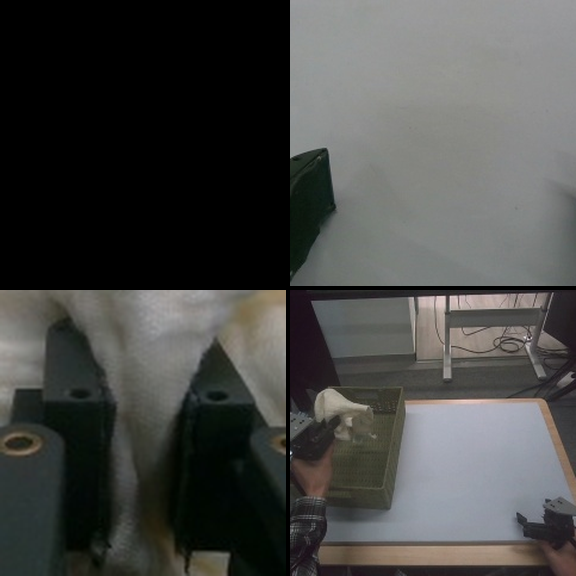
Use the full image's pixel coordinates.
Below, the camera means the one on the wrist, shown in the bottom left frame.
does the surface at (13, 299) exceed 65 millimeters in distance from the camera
Yes.
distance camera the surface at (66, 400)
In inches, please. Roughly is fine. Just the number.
3
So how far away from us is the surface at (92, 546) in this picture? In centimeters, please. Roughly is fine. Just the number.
9
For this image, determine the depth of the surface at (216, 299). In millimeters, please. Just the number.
89
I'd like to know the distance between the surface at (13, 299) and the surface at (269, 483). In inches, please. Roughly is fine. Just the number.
3
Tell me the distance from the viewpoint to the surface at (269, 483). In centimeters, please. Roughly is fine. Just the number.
7
